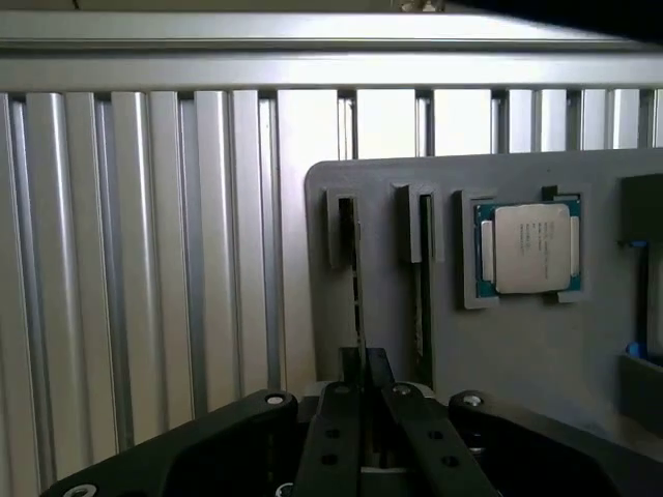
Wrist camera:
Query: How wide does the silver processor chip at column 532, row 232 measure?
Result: 4 centimetres
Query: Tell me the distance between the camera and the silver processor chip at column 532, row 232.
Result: 19 centimetres
